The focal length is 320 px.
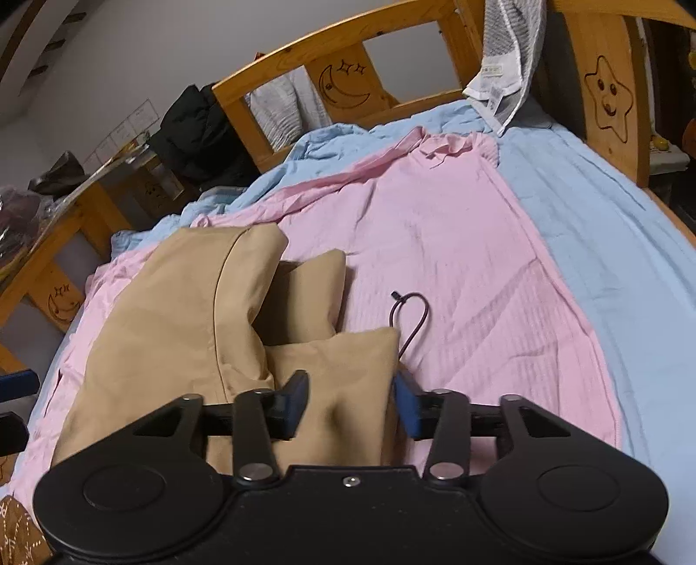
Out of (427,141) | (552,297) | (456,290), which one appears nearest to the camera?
(552,297)

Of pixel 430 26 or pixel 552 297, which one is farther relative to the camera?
pixel 430 26

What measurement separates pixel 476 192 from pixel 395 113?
0.334 metres

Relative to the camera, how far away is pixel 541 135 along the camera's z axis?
33.4 centimetres

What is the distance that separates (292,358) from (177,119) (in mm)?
996

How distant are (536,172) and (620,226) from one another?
114mm

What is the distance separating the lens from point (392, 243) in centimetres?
30.9

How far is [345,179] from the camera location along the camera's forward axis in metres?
0.434

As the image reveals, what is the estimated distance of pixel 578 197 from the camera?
24.5 centimetres

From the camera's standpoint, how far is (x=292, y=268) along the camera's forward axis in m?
0.317

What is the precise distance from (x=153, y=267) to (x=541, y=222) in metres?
0.360

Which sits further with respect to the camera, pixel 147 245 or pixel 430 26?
pixel 430 26

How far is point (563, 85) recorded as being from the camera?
0.302 m

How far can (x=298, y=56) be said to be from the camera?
46.8 cm

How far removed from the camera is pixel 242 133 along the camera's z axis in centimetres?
58.7

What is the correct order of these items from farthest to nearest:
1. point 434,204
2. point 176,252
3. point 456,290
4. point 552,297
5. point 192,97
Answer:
point 192,97 → point 434,204 → point 176,252 → point 456,290 → point 552,297

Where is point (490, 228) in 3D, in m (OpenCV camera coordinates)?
(0.116, -0.060, 0.253)

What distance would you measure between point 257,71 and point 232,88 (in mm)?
64

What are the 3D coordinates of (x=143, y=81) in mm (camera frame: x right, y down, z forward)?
(-1616, -1679, 1668)

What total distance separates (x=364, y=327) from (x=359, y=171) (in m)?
0.264

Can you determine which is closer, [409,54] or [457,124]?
[457,124]

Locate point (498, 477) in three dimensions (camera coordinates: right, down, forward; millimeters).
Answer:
(28, 35, 51)

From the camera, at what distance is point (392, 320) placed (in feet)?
0.793
